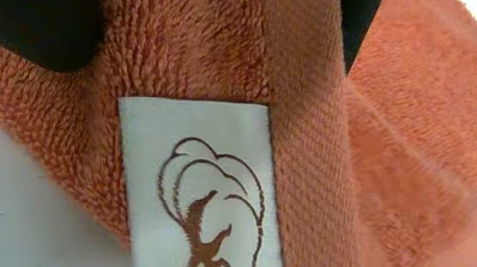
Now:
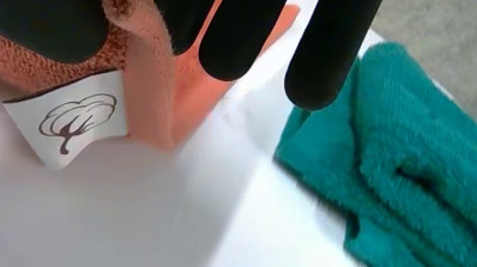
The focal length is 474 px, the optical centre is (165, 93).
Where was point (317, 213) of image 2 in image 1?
out of view
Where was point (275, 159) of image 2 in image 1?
out of view
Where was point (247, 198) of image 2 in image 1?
out of view
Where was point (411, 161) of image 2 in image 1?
out of view
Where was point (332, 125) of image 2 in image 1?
out of view
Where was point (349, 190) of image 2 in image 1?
out of view
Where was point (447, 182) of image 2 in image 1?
out of view
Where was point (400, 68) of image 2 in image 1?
out of view
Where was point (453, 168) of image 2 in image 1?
out of view
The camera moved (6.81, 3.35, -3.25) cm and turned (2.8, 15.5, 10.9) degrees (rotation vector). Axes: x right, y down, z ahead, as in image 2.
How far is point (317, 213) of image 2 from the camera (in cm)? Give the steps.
Match in image 1: out of view, so can't triangulate
Depth by eye ≈ 22.2 cm
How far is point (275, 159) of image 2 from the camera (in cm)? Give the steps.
Match in image 1: out of view, so can't triangulate
Depth by eye ≈ 23.4 cm
